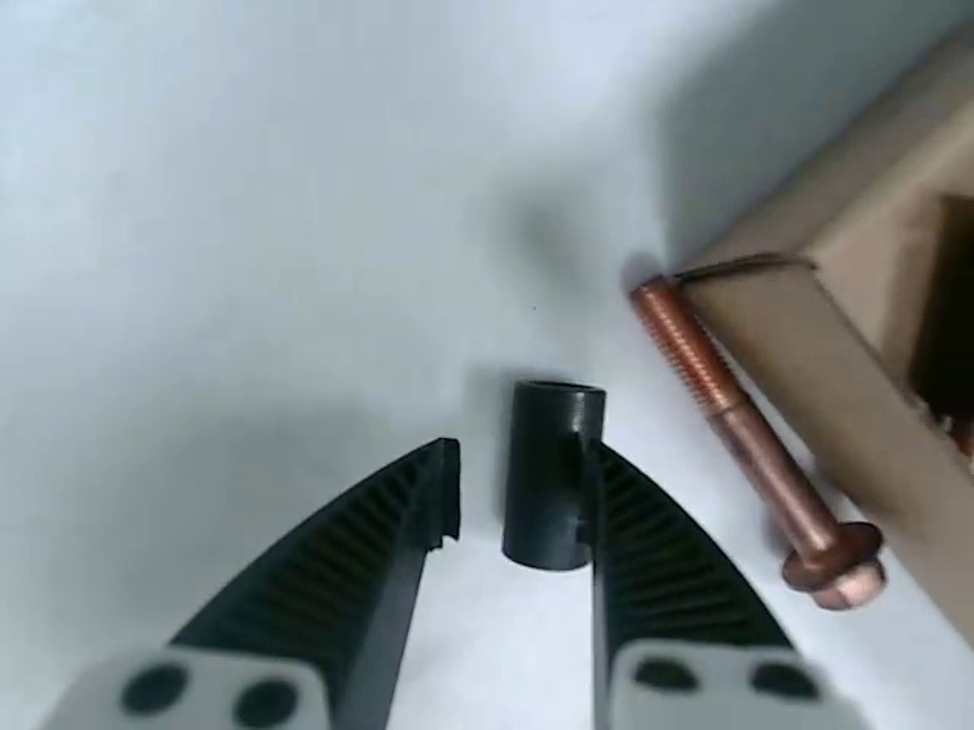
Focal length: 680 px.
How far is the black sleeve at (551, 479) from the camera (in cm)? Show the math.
Actual span ≈ 3.5 cm
Edges: (543, 569), (560, 382)
Apparent span = √((560 − 543)² + (569 − 382)²) = 188 px
Distance from the camera = focal length × actual span ÷ apparent span = 680 × 3.5 ÷ 188 = 12.7 cm
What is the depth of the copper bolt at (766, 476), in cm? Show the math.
Actual span ≈ 6.5 cm
Edges: (648, 332), (868, 599)
Apparent span = √((868 − 648)² + (599 − 332)²) = 346 px
Distance from the camera = focal length × actual span ÷ apparent span = 680 × 6.5 ÷ 346 = 12.8 cm
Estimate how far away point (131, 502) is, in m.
0.137
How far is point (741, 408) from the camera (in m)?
0.134
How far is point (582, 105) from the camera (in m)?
0.137
